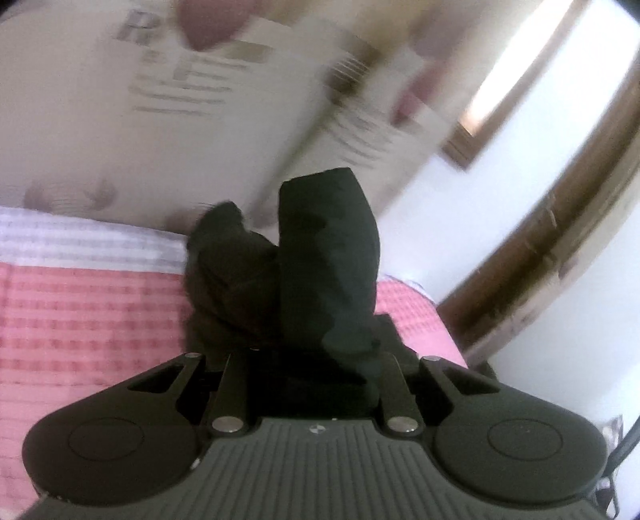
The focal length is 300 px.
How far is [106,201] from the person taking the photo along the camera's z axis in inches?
12.74

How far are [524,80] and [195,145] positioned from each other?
0.61m

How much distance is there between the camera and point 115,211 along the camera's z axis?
13.47 inches

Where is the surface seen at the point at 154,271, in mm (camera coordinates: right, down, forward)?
(-243, 3, 395)

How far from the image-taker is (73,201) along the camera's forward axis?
31.1cm

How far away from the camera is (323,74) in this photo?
1.012ft

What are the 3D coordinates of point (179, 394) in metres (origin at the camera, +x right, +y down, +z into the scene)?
(-0.037, 0.033, 0.068)

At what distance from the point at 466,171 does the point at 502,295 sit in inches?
38.63

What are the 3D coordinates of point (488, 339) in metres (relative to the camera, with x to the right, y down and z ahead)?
(0.865, 0.353, 1.307)

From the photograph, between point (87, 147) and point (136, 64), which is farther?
point (87, 147)

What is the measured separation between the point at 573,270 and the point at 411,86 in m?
1.31

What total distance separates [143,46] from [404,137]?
14.53 inches

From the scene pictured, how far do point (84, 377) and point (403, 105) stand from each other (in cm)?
49.8

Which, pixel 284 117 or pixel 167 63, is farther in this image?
pixel 284 117

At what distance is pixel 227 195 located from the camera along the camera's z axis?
41.1 cm

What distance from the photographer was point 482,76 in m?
0.34

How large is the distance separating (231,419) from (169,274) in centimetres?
40.4

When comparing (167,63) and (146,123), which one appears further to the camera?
(146,123)

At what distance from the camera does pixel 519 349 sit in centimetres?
137.1

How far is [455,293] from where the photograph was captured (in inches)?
40.29

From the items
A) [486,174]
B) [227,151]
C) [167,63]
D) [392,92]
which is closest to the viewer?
[167,63]

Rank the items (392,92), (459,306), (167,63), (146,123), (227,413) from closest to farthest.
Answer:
(227,413) < (167,63) < (146,123) < (392,92) < (459,306)

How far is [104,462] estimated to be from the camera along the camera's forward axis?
0.04m
